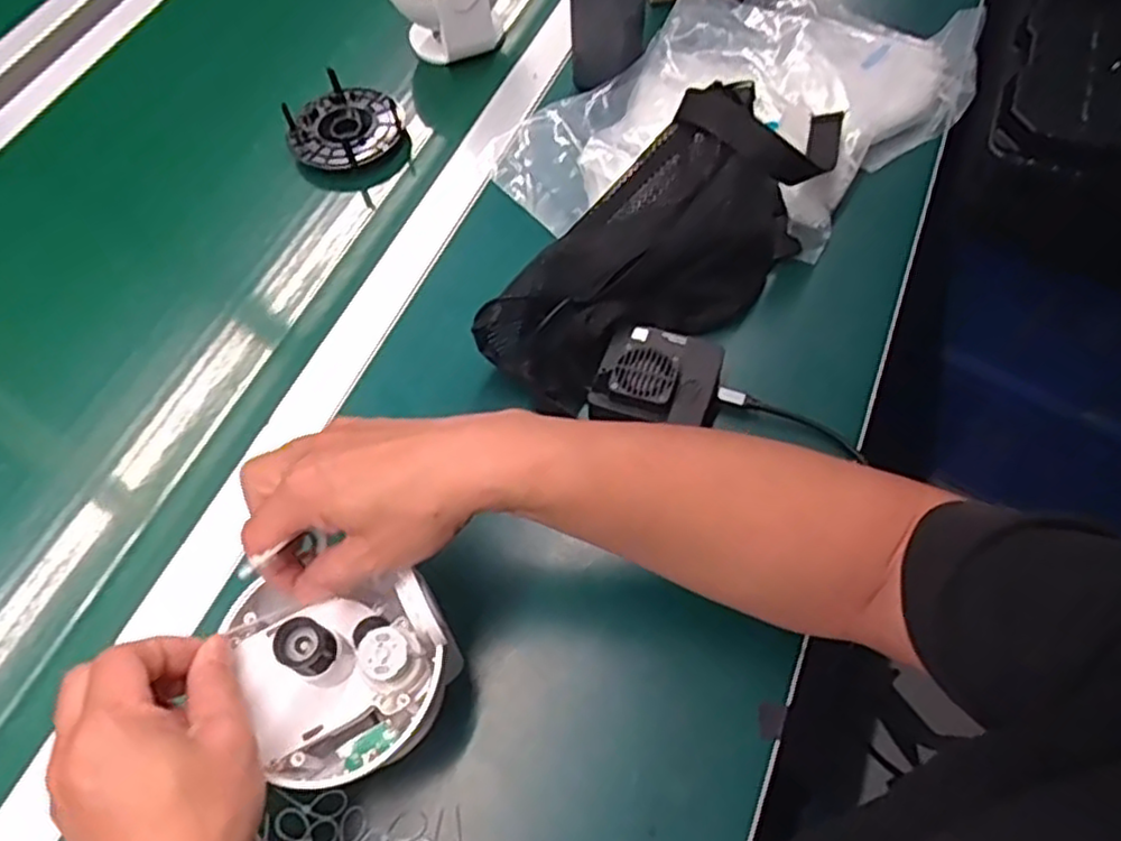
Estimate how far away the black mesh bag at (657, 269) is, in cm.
54.6
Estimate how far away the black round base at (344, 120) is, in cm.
67.5
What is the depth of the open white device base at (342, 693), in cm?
38.4
